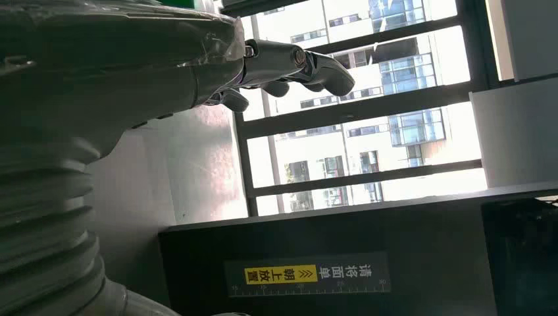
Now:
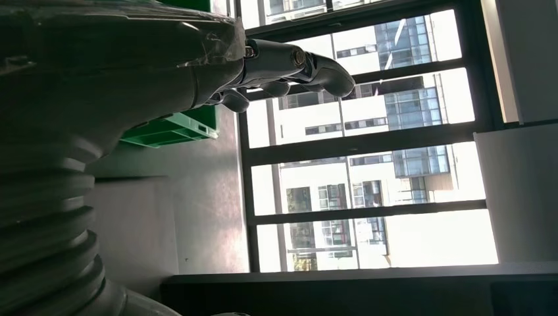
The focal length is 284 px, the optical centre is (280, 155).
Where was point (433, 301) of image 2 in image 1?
[425, 227]
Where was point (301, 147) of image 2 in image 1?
[295, 117]
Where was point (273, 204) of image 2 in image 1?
[271, 177]
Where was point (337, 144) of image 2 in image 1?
[332, 112]
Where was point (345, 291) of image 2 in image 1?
[340, 224]
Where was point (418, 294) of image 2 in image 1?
[411, 221]
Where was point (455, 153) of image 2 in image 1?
[451, 118]
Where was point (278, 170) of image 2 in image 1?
[275, 143]
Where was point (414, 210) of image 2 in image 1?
[411, 174]
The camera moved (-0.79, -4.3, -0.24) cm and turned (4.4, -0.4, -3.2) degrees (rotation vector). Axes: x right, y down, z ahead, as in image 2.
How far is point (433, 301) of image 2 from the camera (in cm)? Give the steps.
Match in image 1: (425, 227)
Lens distortion: small
Corrected for the turn = (425, 227) rotated by (-4.4, 0.4, 3.2) degrees = (426, 259)
Parallax in y = 259 - 301 = -42 px
Pixels from centre = 259 - 155 = 104 px
Depth = (focal length * move down - pixels from centre * move ahead) / parallax = (284 * (-4.3) - 104 * (-0.24)) / (-42) = (-1221.2 - (-24.96)) / (-42) = -1196.24 / (-42) = 28.5 cm
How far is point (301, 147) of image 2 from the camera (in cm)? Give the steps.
Match in image 1: (295, 117)
Lens distortion: small
Corrected for the turn = (295, 117) rotated by (-4.4, 0.4, 3.2) degrees = (298, 140)
Parallax in y = 140 - 147 = -7 px, too small to triangulate
Estimated depth: about 191.2 cm
